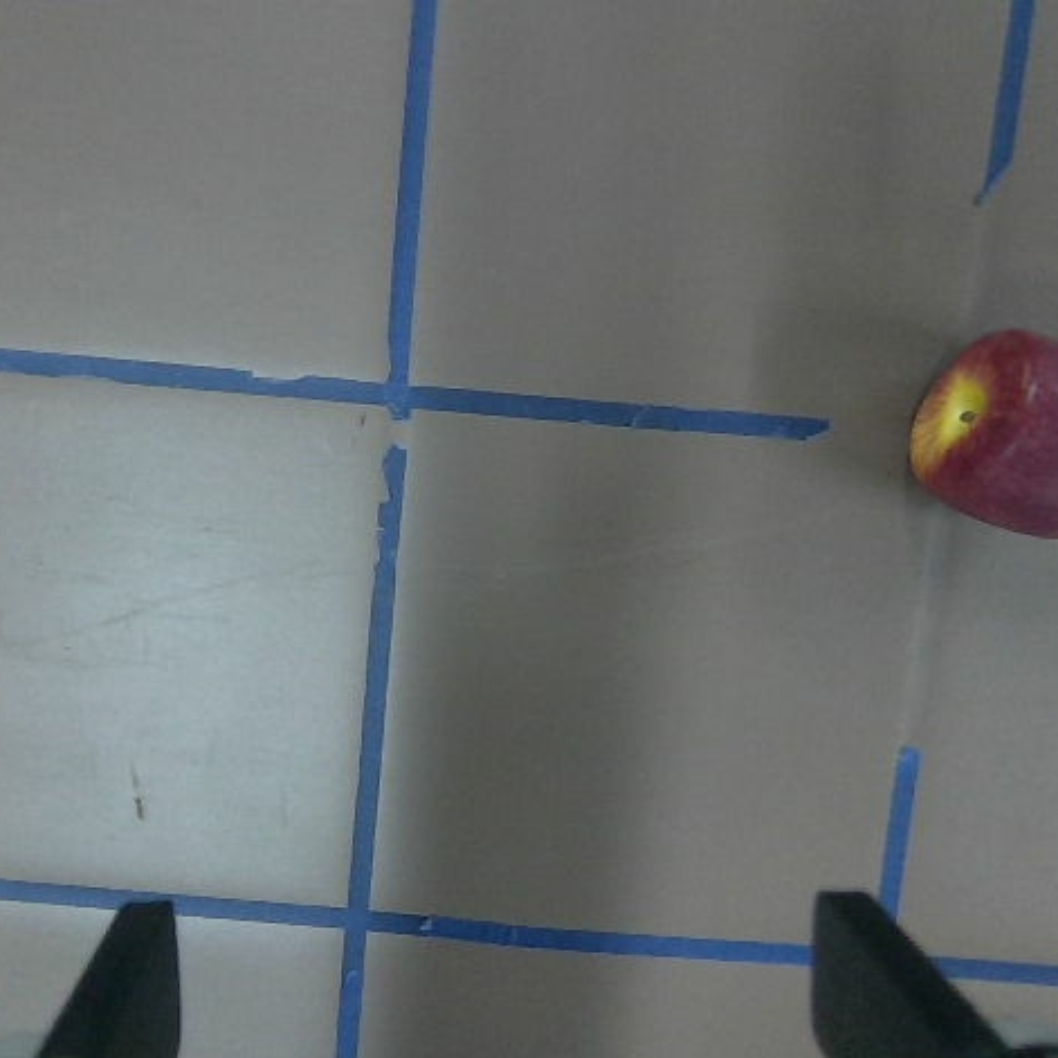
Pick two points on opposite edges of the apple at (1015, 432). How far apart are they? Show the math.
Actual span ≈ 8.0 cm
Endpoints: (1015, 329), (1015, 531)
Span in pixels = 531 - 329 = 202 px
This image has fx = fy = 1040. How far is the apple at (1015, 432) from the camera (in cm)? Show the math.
Depth = focal length × actual span / span in pixels = 1040 × 8.0 / 202 = 41.2 cm
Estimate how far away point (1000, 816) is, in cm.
47.0
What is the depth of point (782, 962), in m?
0.48
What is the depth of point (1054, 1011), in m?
0.48
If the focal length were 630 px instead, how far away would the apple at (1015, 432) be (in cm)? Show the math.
Depth = focal length × actual span / span in pixels = 630 × 8.0 / 202 = 25.0 cm
